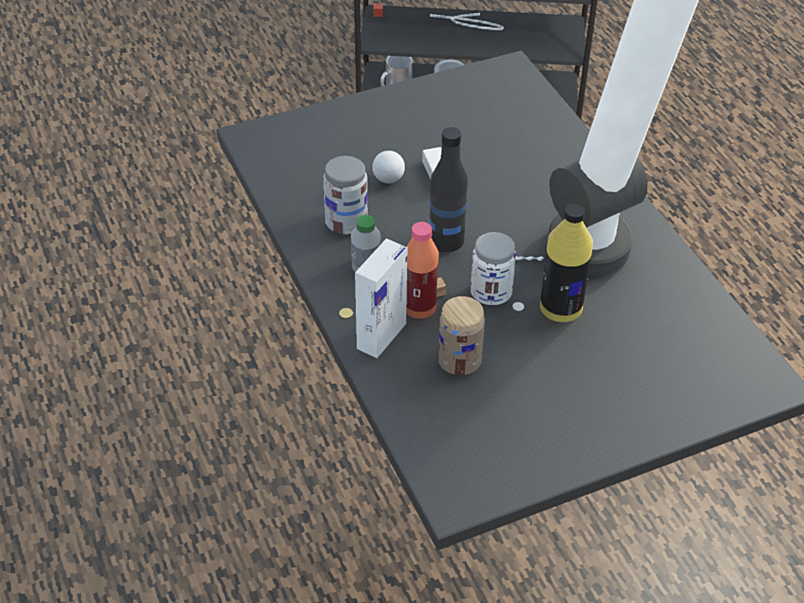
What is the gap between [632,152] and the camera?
196.7 centimetres

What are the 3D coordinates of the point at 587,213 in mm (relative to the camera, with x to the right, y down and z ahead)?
(292, -138, 2036)

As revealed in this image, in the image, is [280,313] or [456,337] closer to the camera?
[456,337]

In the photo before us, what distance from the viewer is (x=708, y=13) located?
13.807ft

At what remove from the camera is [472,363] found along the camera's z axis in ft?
6.46

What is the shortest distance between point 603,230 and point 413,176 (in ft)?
1.26

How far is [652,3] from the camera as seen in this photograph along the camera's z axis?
172.8 centimetres

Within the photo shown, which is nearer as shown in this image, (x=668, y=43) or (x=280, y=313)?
(x=668, y=43)

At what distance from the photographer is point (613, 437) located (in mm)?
1905

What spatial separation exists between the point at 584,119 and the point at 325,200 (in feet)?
5.96

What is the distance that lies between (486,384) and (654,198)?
175.4cm

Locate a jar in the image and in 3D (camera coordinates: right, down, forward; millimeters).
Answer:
(461, 336), at (87, 52, 1915)

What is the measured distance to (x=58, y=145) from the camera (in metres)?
3.71

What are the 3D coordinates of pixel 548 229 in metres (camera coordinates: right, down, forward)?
(0.247, -0.122, 2.171)

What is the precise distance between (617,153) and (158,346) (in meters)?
1.57

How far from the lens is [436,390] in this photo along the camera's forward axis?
1.96 m

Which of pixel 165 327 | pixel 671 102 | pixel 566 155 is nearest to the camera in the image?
pixel 566 155

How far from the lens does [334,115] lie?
7.970ft

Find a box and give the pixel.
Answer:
[381, 297]
